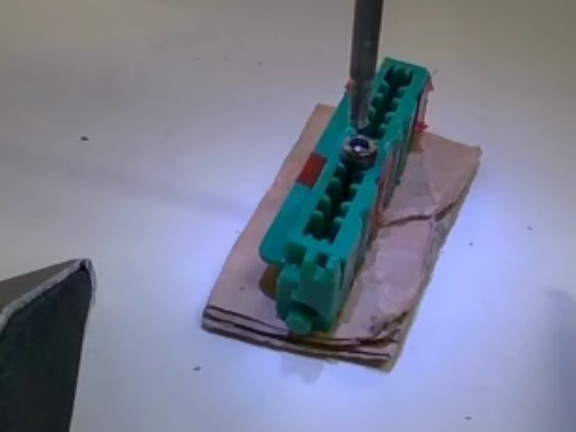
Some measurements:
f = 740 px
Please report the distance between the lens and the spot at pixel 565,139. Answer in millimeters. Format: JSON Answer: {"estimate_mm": 132}
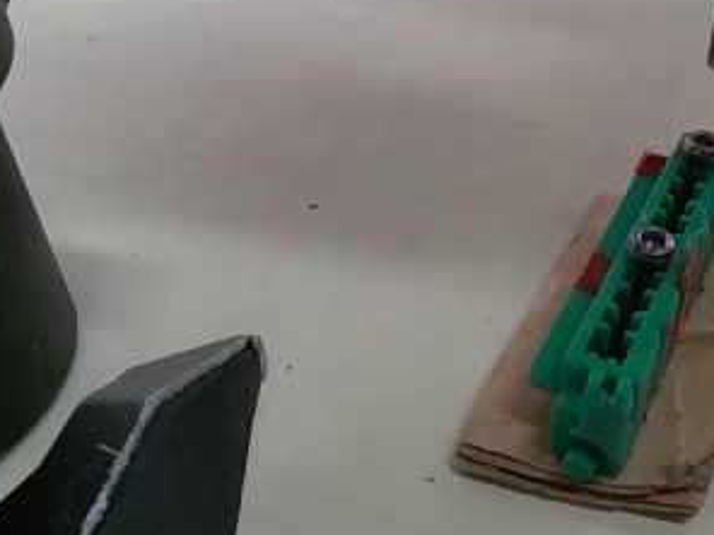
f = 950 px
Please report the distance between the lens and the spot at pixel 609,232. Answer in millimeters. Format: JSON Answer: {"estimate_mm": 118}
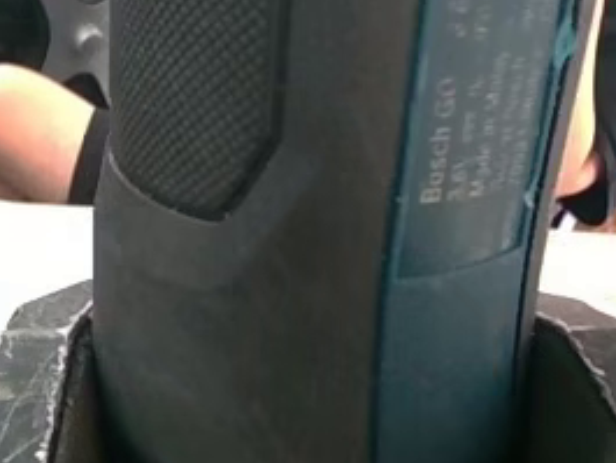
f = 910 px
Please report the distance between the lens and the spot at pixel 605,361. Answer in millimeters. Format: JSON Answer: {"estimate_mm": 72}
